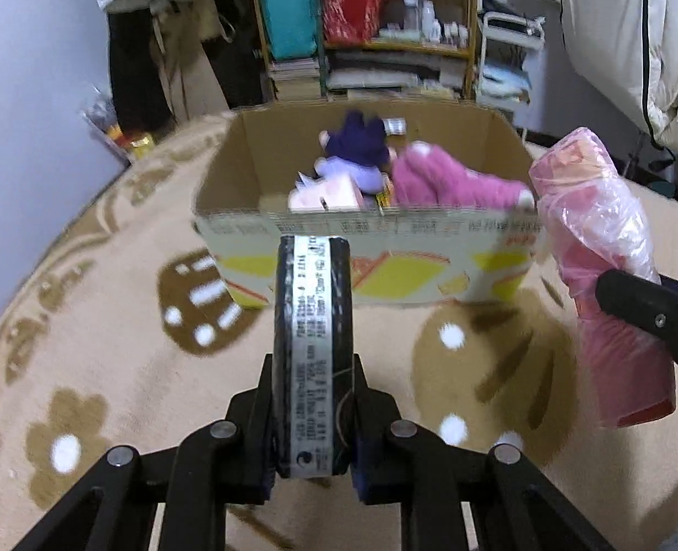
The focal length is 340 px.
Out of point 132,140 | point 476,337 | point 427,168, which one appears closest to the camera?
point 427,168

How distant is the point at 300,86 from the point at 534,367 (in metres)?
1.089

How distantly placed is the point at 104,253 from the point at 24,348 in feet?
0.506

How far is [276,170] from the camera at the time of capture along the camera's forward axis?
333 mm

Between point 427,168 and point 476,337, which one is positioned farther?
point 476,337

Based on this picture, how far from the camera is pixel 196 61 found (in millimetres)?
902

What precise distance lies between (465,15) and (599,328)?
4.078 feet

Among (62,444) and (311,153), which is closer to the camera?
(62,444)

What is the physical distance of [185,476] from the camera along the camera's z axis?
0.186ft

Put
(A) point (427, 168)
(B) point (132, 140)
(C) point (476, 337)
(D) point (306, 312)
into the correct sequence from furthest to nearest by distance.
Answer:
(B) point (132, 140), (C) point (476, 337), (A) point (427, 168), (D) point (306, 312)

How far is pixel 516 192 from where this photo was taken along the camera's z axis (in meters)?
0.195

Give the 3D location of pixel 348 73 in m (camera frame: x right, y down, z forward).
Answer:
(0.045, -0.691, 1.024)

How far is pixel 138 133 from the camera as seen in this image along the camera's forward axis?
959 millimetres

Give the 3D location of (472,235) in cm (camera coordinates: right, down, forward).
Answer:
(8.6, -2.6, 20.7)

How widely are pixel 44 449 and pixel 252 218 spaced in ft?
0.910

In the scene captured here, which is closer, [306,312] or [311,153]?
[306,312]

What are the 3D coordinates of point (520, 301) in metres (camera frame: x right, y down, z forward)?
(0.165, 0.023, 0.277)

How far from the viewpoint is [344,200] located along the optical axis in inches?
9.22

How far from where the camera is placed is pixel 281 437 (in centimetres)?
7.7

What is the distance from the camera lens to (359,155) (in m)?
0.283

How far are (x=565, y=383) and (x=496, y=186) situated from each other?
0.171 metres

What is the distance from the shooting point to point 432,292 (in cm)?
26.3

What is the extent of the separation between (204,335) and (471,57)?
107.5cm
